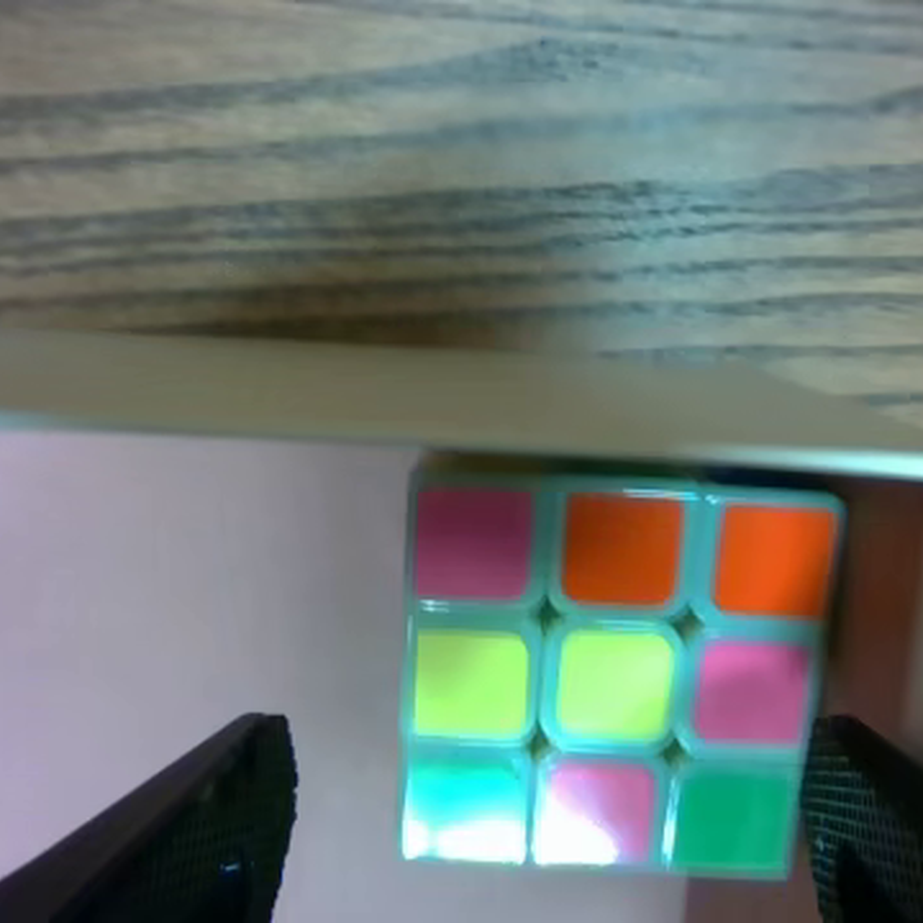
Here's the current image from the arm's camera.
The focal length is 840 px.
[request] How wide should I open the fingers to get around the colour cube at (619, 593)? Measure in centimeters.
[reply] Maybe 5.3 centimeters.
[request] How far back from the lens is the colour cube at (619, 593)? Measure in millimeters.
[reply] Looks like 105 millimeters.
